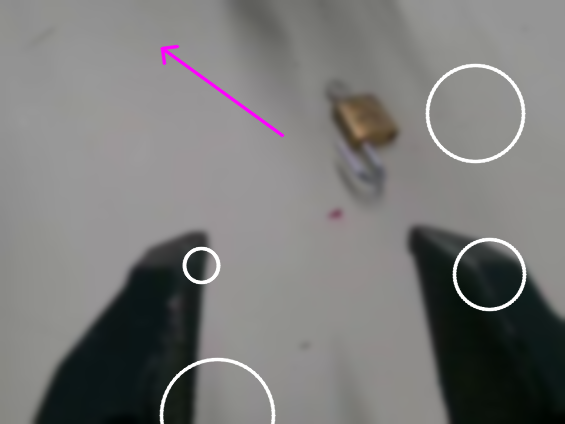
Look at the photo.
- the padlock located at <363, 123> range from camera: 23.1 centimetres
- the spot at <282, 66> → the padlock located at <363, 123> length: 5.2 centimetres
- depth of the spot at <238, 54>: 25.4 centimetres
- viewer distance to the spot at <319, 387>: 17.7 centimetres
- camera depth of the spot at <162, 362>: 6.6 centimetres
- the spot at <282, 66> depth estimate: 25.5 centimetres
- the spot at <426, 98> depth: 26.4 centimetres
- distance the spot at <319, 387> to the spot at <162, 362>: 12.1 centimetres
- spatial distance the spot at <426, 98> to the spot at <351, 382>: 14.6 centimetres
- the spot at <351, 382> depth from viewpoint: 18.1 centimetres
